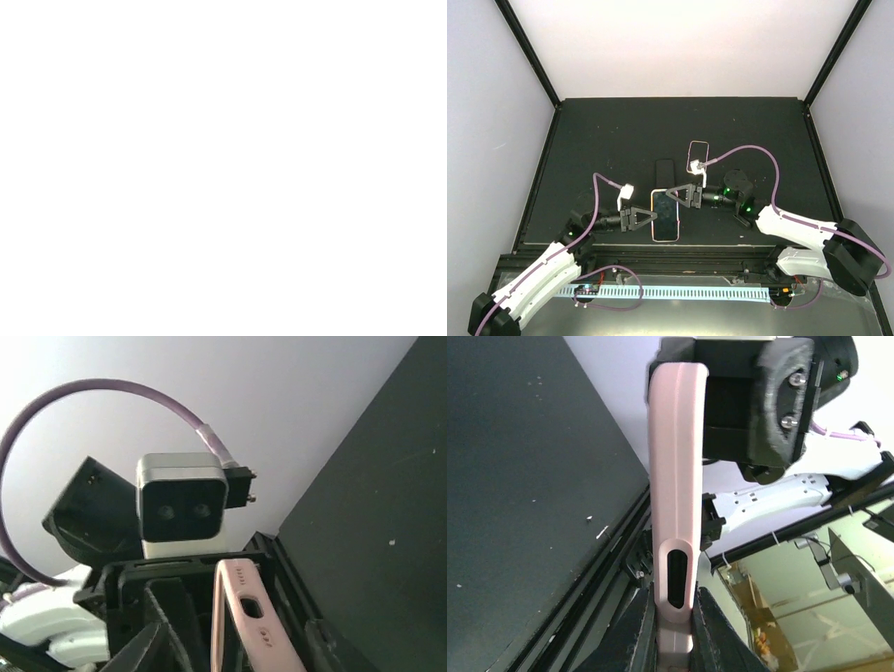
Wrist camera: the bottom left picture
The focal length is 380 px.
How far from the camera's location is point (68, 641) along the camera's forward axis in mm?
455

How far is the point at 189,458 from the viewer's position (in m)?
0.19

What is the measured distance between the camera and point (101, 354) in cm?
59.8

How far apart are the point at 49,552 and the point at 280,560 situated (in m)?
0.43

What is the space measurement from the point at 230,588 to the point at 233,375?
0.57 m

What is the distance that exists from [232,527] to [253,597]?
0.64 meters

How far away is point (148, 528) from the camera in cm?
19.1

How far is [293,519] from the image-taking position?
627 mm

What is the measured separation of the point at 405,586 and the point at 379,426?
0.27 meters

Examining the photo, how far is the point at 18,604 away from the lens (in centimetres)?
43.9

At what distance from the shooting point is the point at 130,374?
61.4 centimetres

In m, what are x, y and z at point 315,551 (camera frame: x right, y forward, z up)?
(0.128, 0.521, -0.066)

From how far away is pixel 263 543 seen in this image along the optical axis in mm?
676

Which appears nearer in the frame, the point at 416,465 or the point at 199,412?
the point at 416,465

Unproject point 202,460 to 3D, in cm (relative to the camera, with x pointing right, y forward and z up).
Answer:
(-1.0, 18.8, 2.1)

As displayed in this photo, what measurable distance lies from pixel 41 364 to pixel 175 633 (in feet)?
1.88

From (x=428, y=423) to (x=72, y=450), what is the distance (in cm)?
54.1

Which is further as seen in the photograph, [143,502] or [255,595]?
[143,502]

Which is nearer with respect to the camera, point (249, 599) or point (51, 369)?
point (249, 599)

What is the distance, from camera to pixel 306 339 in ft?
2.03

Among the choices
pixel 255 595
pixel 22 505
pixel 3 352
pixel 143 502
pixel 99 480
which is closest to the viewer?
pixel 255 595

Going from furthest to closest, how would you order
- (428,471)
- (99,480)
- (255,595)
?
(428,471)
(99,480)
(255,595)

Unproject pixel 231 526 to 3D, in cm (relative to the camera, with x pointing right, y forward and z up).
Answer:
(1.6, 73.8, -4.3)
